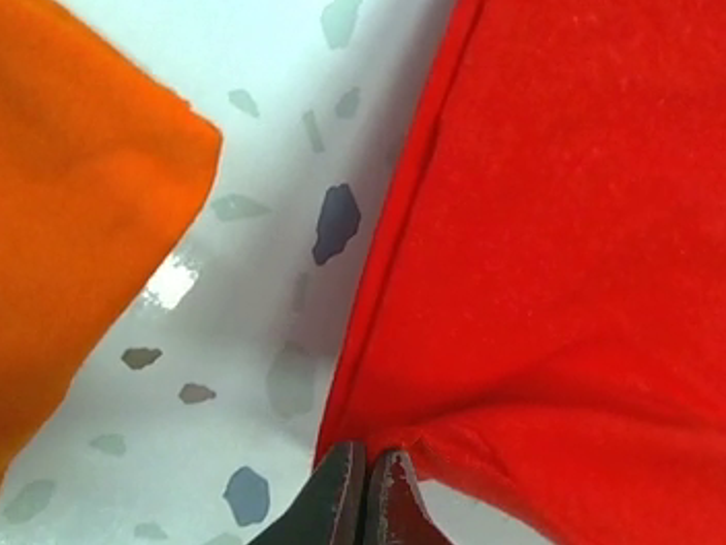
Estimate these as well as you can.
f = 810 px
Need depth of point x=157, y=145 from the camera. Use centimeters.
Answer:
about 15.3 centimeters
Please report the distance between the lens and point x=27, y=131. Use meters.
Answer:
about 0.140 meters
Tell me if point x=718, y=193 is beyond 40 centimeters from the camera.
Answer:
no
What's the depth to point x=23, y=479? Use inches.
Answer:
about 6.9 inches
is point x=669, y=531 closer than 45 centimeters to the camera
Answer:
yes
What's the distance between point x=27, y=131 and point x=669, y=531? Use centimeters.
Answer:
about 25.2 centimeters
